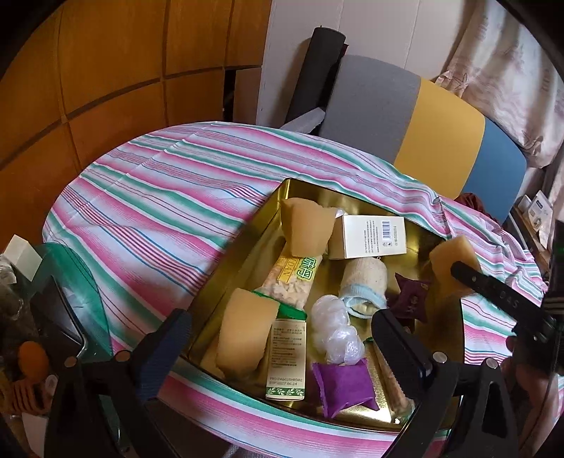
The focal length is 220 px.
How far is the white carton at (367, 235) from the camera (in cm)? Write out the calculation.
True size ≈ 4.9 cm
Edges: (367, 215), (367, 257)
Size in the image = 257 − 215 = 42 px
Distance from the camera = focal length × true size ÷ size in the image = 220 × 4.9 ÷ 42 = 25.7 cm
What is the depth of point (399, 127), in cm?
74.3
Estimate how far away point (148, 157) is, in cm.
40.6
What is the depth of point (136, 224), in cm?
27.2
